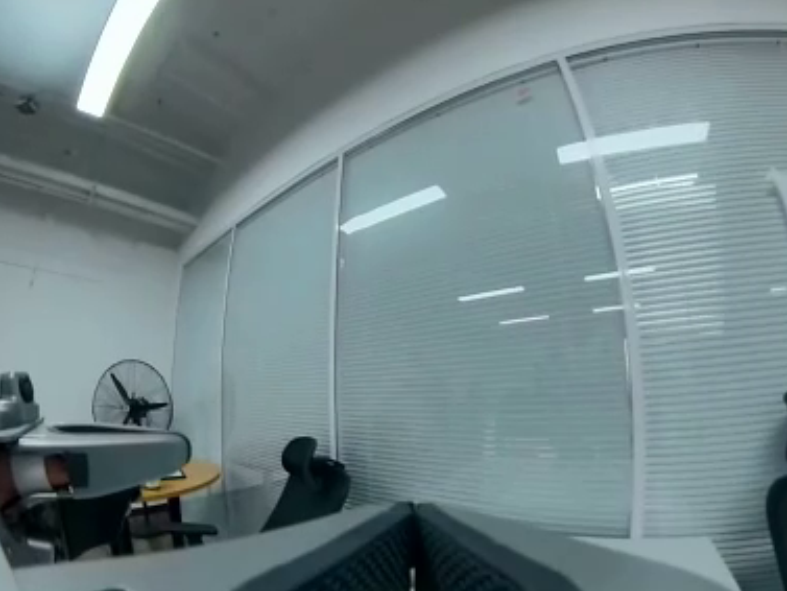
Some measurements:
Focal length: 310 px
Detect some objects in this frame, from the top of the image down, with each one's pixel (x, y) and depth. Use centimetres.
fluorescent ceiling light: [650, 138], 75.4 cm
fluorescent ceiling light: [424, 197], 117.1 cm
round wooden table: [197, 475], 140.2 cm
black mesh office chair: [316, 487], 98.5 cm

